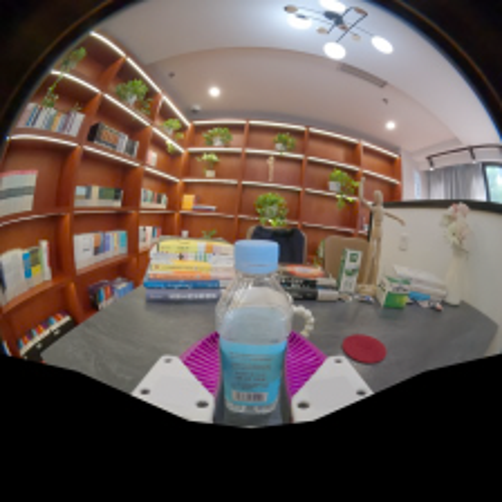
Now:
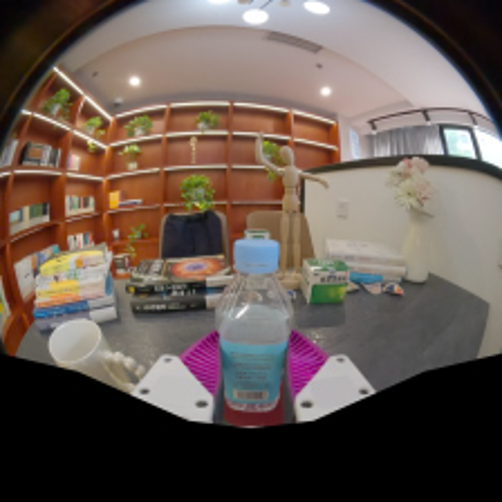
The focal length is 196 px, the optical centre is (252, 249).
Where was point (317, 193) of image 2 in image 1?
[383, 226]
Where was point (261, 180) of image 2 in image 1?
[330, 206]
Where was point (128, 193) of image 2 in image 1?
[203, 199]
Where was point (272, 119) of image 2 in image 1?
[343, 149]
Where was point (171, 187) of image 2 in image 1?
[246, 200]
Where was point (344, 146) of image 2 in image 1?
[405, 181]
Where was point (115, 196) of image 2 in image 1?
[189, 198]
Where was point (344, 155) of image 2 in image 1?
[406, 191]
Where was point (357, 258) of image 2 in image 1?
[414, 280]
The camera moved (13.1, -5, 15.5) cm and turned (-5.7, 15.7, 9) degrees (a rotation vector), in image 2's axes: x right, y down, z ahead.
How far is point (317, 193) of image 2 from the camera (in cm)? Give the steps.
Same point in image 1: (383, 226)
Lens distortion: too large to triangulate
Depth by eye ≈ 121.5 cm
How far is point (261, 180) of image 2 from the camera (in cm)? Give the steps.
Same point in image 1: (330, 206)
Lens distortion: too large to triangulate
Depth by eye ≈ 244.4 cm
